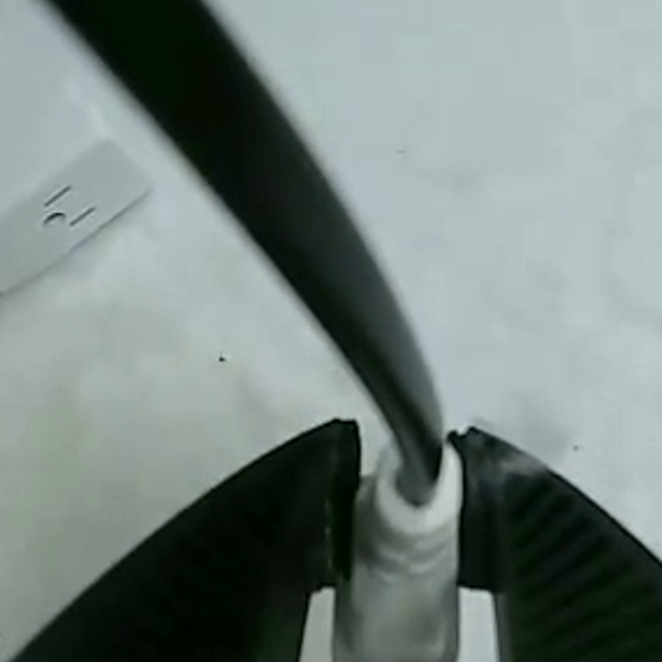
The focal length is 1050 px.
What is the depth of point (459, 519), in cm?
12.4
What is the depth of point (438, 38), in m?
0.267
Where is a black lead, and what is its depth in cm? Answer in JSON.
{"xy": [156, 47], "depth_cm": 6.0}
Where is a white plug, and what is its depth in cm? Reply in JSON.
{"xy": [394, 602], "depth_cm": 12.7}
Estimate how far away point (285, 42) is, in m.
0.276
